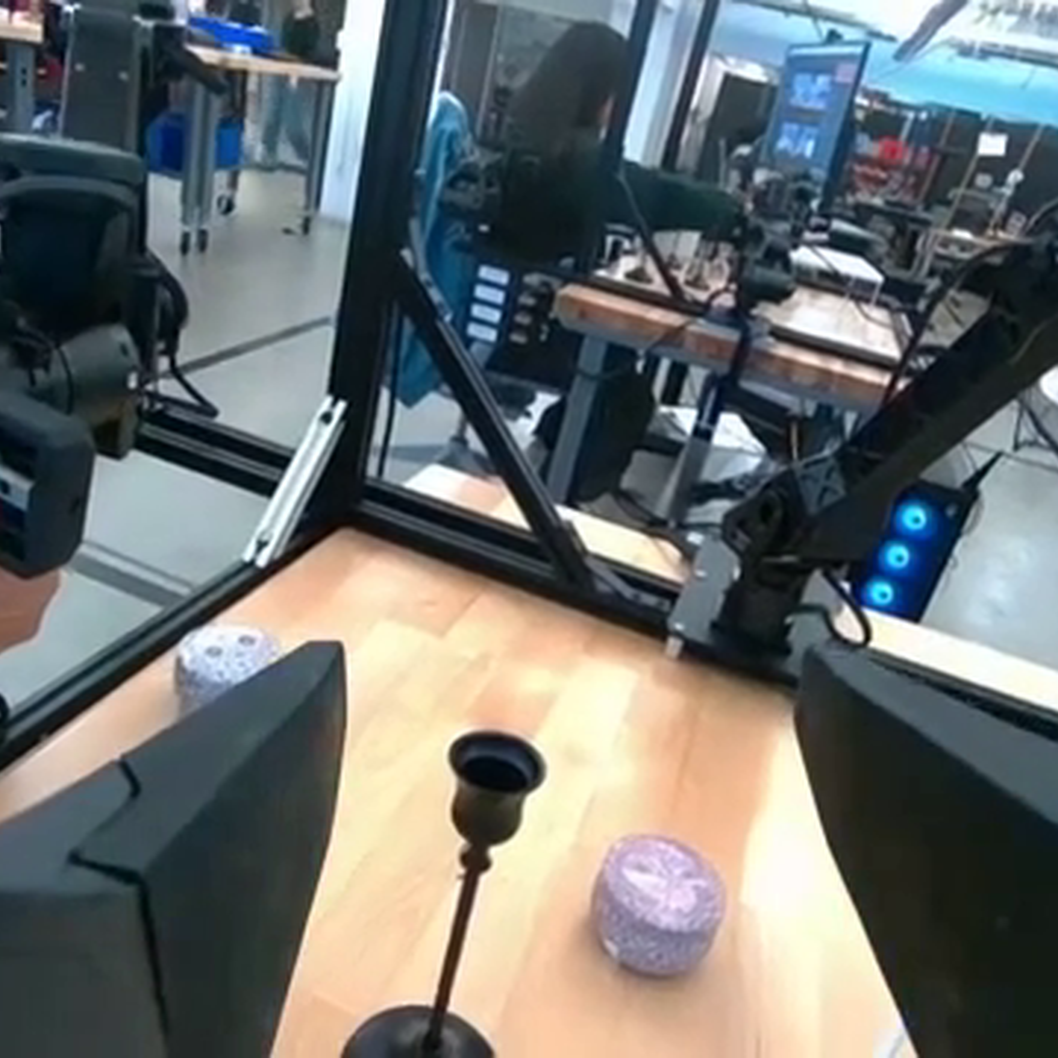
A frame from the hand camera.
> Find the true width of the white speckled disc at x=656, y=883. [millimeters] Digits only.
59
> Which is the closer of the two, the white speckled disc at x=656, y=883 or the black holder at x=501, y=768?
black holder
